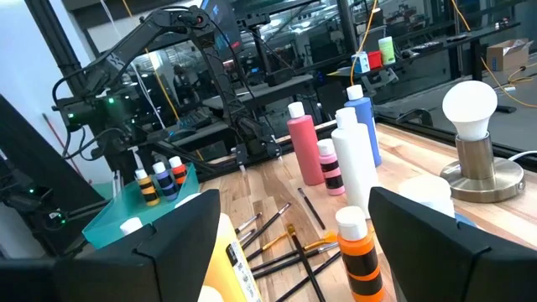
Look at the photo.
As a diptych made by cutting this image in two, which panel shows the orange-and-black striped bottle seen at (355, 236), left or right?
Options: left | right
right

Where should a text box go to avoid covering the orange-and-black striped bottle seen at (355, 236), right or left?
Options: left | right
left

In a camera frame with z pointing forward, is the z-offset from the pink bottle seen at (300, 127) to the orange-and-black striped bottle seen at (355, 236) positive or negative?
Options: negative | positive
negative

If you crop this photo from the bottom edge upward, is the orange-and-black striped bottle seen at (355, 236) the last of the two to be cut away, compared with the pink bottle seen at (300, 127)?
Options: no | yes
no

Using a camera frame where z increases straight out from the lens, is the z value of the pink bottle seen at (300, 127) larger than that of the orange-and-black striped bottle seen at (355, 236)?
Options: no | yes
yes

